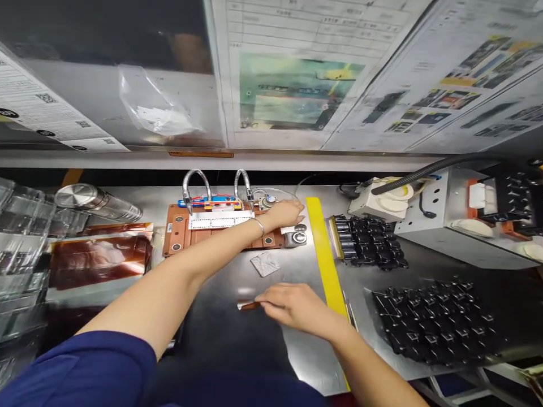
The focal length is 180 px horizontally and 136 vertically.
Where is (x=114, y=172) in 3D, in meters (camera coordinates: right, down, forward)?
(-1.311, -0.344, 1.422)

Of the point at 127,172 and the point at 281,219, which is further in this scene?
the point at 127,172

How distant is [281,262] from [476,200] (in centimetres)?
57.5

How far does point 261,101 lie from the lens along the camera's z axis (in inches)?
10.59

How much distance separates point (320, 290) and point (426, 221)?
0.406 meters

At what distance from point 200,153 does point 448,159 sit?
0.653 meters

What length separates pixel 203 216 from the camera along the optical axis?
0.476m

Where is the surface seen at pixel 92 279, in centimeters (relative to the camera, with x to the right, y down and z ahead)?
(-46.5, 26.3, 44.9)

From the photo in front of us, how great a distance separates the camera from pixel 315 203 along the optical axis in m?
0.644

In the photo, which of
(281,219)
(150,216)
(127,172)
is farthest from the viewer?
(127,172)

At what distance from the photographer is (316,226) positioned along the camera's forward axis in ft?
1.982

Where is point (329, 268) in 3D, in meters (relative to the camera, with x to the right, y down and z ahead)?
(0.176, 0.262, 0.555)

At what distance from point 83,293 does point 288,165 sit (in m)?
0.671

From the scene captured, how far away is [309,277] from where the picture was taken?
535 millimetres

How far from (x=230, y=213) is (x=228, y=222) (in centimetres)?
3.6

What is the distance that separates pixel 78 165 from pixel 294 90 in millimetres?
669

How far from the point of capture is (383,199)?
0.568 metres

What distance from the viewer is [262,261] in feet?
1.654

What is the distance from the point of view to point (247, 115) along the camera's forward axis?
0.292m

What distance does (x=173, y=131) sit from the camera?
0.274 metres

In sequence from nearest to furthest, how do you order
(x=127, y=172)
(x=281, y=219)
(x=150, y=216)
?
(x=281, y=219) → (x=150, y=216) → (x=127, y=172)

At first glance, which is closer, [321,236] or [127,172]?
[321,236]
